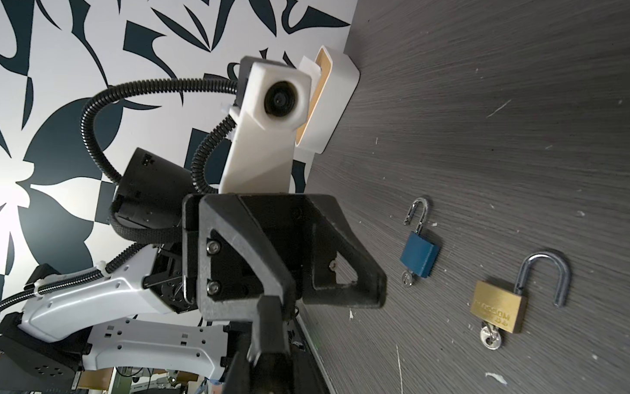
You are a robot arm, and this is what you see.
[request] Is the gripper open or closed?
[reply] It looks open.
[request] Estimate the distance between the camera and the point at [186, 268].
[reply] 16.9 centimeters
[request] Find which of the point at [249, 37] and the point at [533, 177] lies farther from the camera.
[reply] the point at [249, 37]
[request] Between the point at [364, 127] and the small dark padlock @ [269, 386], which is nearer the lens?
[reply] the small dark padlock @ [269, 386]
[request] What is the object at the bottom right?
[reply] It is an open brass-coloured padlock with a key in it.
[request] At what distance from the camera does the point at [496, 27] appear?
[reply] 32.4 centimeters
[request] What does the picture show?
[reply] A robot arm with a black gripper is over a dark wood-grain table holding two open padlocks with keys and a white box, with a patterned wall behind.
